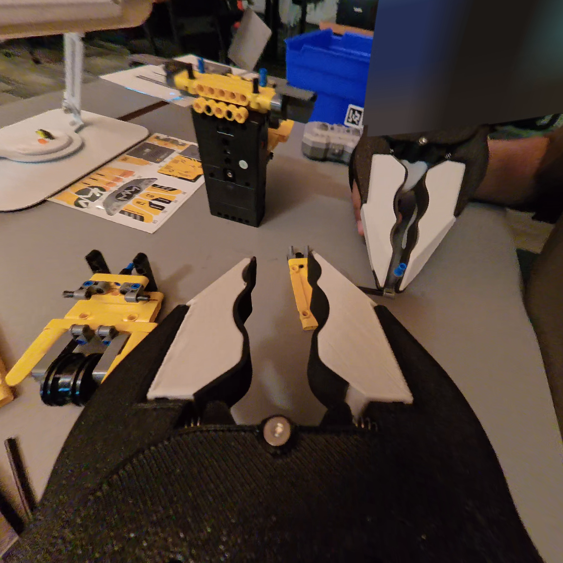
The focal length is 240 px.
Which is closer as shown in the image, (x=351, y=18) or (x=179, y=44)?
(x=351, y=18)

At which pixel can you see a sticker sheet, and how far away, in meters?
(131,186), 0.283 meters

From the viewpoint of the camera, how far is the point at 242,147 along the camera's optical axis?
0.194 m

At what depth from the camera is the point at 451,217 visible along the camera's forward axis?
0.556 ft

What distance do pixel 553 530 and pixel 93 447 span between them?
23.9 centimetres

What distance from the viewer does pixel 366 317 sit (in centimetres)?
8.9

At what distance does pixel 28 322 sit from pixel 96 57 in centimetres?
410.0

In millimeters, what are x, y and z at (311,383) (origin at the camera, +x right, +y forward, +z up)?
(10, 77, -33)

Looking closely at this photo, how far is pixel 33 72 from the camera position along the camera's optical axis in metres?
2.289

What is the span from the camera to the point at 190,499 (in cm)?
4.3

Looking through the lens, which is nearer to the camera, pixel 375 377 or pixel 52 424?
pixel 375 377

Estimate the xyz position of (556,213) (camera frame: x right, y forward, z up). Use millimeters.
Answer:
(358, 307, 88)

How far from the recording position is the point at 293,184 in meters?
0.320

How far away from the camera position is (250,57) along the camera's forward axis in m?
2.443

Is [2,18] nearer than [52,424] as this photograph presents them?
No

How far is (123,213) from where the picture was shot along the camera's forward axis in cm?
25.5

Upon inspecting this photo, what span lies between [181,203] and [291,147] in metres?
0.213

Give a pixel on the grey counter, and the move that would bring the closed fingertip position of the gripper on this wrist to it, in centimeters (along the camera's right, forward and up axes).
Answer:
[456, 350], offset (14.7, 4.5, -7.2)

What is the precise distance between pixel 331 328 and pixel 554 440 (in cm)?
21.1
